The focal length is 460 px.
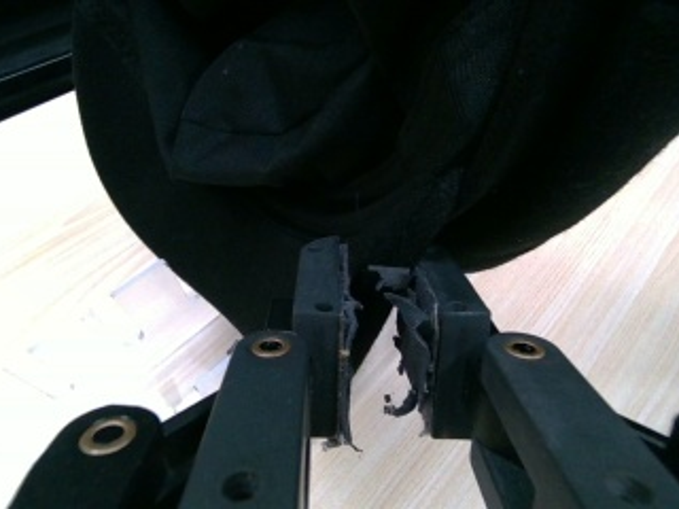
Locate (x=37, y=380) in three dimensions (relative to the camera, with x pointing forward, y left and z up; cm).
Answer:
(20.3, 13.5, -5.7)

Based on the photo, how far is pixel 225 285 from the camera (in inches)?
7.63

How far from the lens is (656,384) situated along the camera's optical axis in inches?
9.86

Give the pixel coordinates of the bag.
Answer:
(393, 128)

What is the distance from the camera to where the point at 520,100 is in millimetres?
87

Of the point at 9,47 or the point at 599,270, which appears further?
the point at 9,47

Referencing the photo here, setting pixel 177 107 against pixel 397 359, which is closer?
pixel 177 107

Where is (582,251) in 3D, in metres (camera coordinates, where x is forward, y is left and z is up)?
(0.312, -0.164, 0.002)

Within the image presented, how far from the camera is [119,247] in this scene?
0.317m

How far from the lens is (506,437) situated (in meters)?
0.070

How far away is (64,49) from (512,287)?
1.082 meters

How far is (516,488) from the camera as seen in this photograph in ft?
0.217

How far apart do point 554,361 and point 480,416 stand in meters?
0.016

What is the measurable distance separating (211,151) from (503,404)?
0.120 m

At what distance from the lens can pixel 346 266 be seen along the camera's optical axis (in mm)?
103

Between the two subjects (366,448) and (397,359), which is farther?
(397,359)

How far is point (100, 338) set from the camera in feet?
0.762
